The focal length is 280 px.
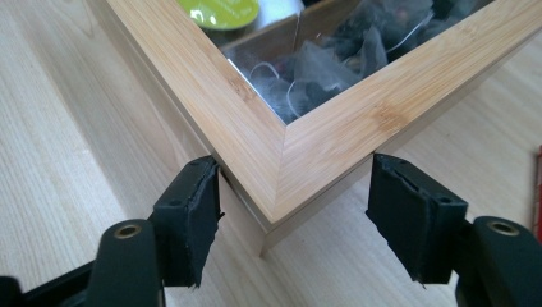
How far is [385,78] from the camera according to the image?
0.099 meters

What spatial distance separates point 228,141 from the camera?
0.277ft

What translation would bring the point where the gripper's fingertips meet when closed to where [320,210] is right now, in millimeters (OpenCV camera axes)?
(22, 29, 60)

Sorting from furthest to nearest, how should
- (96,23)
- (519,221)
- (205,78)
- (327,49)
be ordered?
(96,23) → (519,221) → (327,49) → (205,78)

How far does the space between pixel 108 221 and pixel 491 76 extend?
313 millimetres

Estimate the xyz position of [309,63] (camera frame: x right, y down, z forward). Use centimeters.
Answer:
(2.0, -4.5, 13.8)

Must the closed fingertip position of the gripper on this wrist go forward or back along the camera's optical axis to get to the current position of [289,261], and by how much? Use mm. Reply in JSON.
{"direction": "forward", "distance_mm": 48}

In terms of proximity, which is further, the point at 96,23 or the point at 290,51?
the point at 96,23

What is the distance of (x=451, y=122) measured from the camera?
8.41 inches

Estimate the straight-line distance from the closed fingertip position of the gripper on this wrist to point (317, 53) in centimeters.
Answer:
6.5

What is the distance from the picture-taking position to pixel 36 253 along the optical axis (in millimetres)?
152

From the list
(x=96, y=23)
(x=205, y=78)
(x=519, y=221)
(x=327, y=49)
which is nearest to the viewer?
(x=205, y=78)

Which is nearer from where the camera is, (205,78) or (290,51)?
(205,78)

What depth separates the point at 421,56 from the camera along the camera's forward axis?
110 millimetres

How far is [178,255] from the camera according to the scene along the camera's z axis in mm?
68

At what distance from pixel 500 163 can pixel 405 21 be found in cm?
13.0

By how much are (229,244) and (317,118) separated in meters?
0.104

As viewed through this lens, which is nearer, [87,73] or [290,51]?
[290,51]

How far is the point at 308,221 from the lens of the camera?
0.171m

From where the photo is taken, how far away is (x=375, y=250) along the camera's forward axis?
16.7 centimetres

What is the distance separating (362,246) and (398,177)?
0.102 m

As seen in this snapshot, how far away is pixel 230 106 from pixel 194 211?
36mm

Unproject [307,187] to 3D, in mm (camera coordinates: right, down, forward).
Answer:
(11, 10, 80)

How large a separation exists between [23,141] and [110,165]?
0.061m

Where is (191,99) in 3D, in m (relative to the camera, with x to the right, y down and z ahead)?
(-0.026, -0.017, 0.090)

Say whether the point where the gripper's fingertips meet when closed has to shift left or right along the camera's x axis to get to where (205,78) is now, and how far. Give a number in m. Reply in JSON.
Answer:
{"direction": "left", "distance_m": 0.031}

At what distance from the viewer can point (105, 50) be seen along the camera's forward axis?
0.217m
